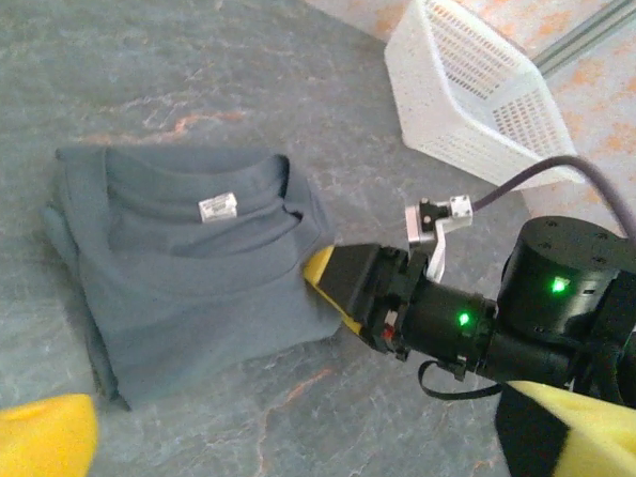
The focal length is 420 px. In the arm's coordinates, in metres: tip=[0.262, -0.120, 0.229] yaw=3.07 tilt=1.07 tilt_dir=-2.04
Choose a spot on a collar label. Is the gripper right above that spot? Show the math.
Collar label: at (218, 205)
Spot straight below the gripper: (89, 447)
Offset right in the image ≈ 0.048 m
Offset up in the image ≈ 0.165 m
Image right, in the arm's axes = (cos(yaw), sin(yaw)) = (cos(3.07), sin(3.07)) = (-0.997, 0.072)
Image up, in the arm's axes = (-sin(yaw), cos(yaw)) = (-0.072, -0.997)
Move = offset right × image right + offset up × image up = 0.048 × (-0.997, 0.072) + 0.165 × (-0.072, -0.997) = (-0.060, -0.161) m
New position = tip + move = (0.262, -0.120) + (-0.060, -0.161) = (0.202, -0.281) m
Distance to move = √((-0.060)² + (-0.161)²) = 0.172 m
Lined up (within 0.02 m)? 0.172 ≥ 0.02, so no
